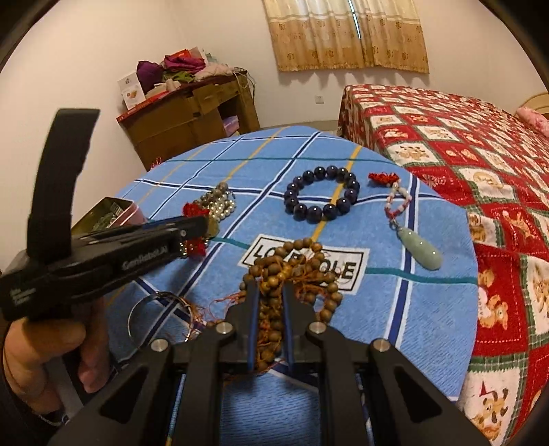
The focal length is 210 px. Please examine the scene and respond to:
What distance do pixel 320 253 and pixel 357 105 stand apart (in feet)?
2.31

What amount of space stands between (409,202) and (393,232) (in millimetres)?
33

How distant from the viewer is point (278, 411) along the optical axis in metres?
0.08

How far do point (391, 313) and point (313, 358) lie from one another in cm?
6.7

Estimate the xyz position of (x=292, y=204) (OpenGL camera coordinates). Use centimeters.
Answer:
(2.3, 2.9, -20.1)

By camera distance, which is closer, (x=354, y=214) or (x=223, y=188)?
(x=354, y=214)

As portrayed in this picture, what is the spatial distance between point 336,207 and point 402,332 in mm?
123

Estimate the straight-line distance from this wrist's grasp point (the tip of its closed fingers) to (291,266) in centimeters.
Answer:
2.1

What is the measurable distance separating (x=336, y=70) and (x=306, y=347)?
7.263 feet

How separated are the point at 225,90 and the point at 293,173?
1564 millimetres

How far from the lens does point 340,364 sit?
57 mm

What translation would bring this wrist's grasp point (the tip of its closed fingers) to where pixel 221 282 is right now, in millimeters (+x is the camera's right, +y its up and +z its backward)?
(-38, -2, -34)

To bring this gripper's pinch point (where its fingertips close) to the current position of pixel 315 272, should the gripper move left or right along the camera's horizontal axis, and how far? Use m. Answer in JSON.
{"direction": "right", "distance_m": 0.029}

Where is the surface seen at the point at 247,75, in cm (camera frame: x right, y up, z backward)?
(-20.3, 159.0, -167.4)

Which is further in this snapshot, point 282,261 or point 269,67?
point 269,67

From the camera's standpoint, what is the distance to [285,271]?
4.94 inches

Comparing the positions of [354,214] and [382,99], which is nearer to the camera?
[354,214]

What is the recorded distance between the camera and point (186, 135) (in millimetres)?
1098

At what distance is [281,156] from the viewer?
11.44 inches

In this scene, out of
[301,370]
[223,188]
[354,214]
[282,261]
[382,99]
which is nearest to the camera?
[301,370]

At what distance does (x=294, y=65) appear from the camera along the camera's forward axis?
148.3 cm

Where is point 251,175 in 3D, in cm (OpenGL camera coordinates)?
(-2.2, 7.8, -27.4)

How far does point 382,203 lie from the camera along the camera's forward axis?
0.538ft

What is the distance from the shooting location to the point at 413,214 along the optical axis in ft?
0.46

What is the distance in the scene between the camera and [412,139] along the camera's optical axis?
0.29 meters

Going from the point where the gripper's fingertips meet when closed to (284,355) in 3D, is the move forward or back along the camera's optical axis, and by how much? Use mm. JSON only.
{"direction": "back", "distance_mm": 21}

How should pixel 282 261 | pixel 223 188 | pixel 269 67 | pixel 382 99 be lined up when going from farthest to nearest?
pixel 269 67 > pixel 382 99 > pixel 223 188 > pixel 282 261
